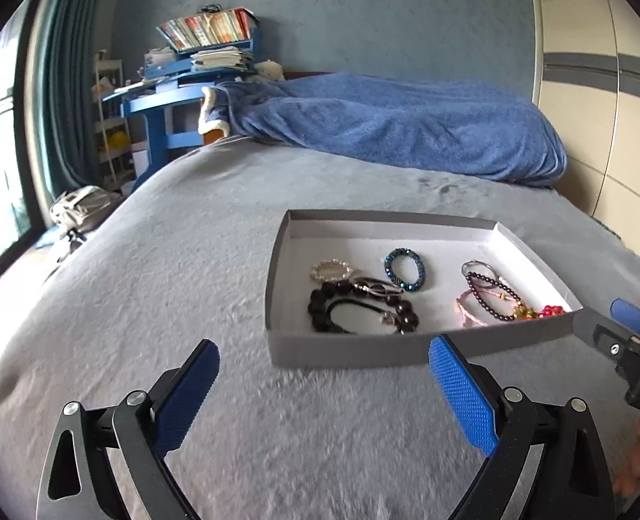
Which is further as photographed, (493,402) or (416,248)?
(416,248)

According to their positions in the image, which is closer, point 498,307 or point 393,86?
point 498,307

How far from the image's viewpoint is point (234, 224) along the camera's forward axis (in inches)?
13.79

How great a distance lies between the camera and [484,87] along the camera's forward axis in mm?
865

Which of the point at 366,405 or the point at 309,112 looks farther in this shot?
the point at 309,112

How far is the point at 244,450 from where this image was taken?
0.12 metres

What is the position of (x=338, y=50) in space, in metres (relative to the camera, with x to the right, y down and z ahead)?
(0.103, -1.262, 1.256)

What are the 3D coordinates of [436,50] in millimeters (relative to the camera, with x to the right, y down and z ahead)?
(716, -1313, 1180)

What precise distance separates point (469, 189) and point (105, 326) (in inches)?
28.56

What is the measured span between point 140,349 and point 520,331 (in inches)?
11.70

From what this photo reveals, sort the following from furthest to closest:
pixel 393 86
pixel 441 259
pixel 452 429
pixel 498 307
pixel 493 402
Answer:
pixel 393 86 → pixel 441 259 → pixel 498 307 → pixel 452 429 → pixel 493 402

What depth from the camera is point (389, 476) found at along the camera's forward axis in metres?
0.11

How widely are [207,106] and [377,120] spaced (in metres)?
0.58

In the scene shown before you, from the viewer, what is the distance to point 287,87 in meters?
1.02

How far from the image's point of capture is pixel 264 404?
5.74 inches

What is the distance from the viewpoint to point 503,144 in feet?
2.33

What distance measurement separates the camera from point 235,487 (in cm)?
9.9

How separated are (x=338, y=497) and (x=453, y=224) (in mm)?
328

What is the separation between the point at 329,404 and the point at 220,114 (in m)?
0.92

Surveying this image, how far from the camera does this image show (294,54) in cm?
128.2

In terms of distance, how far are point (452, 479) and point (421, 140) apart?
0.90 metres

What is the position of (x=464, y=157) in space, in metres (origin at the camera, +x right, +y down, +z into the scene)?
(0.482, -0.347, 0.766)

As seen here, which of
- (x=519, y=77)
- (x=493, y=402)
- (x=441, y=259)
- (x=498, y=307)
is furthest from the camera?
(x=519, y=77)
